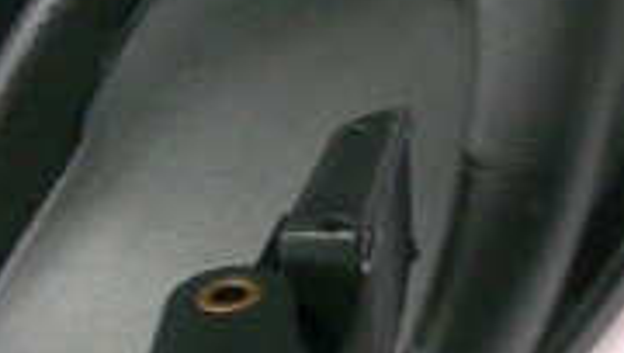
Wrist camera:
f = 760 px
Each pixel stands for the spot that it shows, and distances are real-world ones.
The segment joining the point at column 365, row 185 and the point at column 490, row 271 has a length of 5.6 centimeters.
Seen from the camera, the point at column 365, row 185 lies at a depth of 8.5 centimeters.
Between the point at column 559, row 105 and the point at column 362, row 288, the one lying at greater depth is the point at column 559, row 105.
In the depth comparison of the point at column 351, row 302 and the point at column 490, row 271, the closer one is the point at column 351, row 302.
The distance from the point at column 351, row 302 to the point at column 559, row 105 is 6.9 centimeters.
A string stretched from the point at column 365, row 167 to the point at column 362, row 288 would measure 1.8 centimeters.
